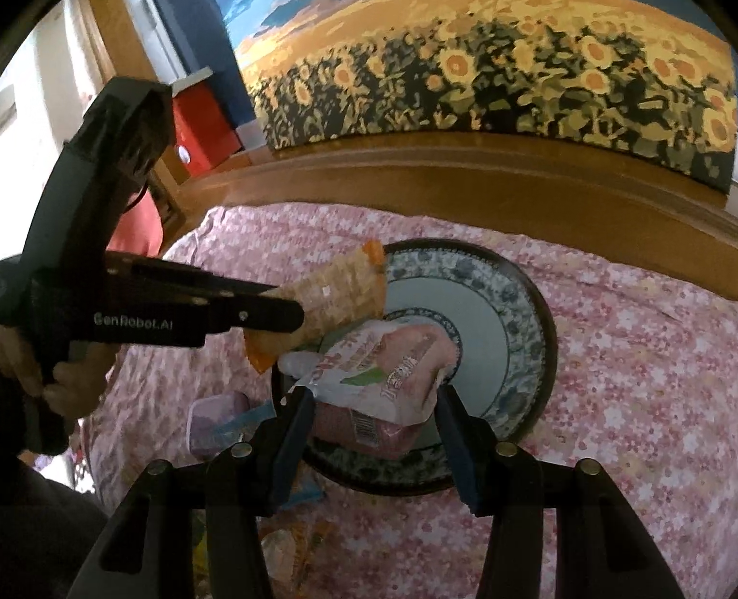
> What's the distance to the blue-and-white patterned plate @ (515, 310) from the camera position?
6.5 inches
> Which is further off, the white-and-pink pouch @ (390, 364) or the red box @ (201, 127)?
the red box
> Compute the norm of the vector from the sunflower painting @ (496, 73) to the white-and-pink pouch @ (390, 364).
8.2 inches
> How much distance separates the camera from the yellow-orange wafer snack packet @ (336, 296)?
7.1 inches
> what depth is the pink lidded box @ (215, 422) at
6.6 inches
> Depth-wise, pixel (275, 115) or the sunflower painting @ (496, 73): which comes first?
the sunflower painting @ (496, 73)
